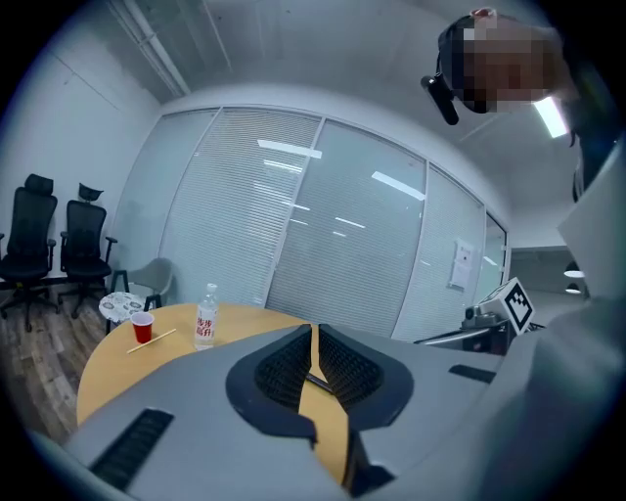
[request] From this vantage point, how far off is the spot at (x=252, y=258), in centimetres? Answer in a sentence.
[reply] Looking through the camera, the spot at (x=252, y=258) is about 103.8 centimetres away.
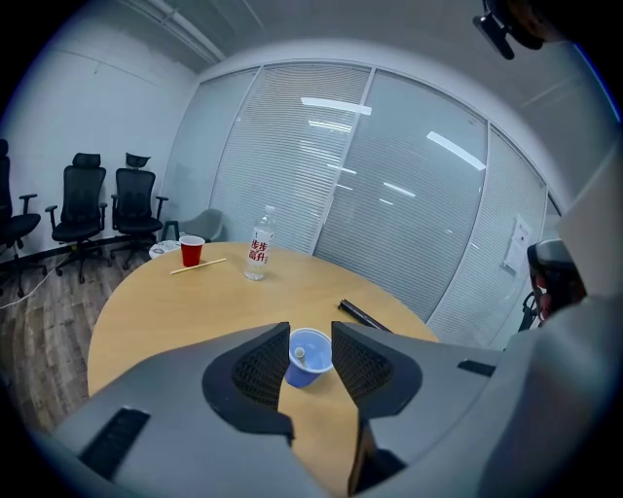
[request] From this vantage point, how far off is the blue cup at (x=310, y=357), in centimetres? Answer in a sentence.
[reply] Looking through the camera, the blue cup at (x=310, y=357) is about 19.6 centimetres away.
